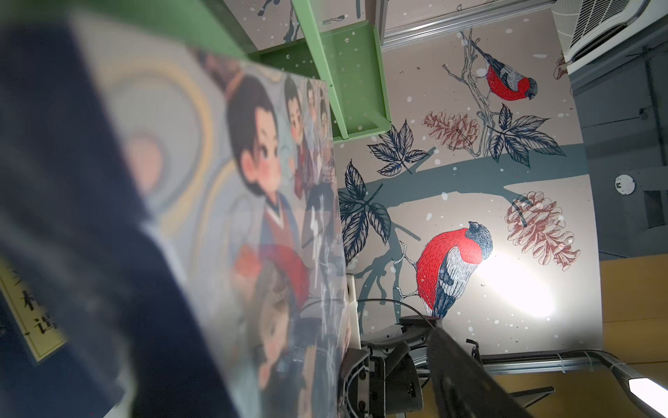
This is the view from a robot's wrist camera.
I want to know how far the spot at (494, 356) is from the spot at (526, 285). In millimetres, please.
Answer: 239 mm
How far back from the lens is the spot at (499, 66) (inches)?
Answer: 28.5 in
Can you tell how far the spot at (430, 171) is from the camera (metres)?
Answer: 0.751 m
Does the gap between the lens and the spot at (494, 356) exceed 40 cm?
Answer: Yes
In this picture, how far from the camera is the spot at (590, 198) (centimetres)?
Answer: 67.1 cm
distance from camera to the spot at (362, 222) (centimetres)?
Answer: 79.2 cm
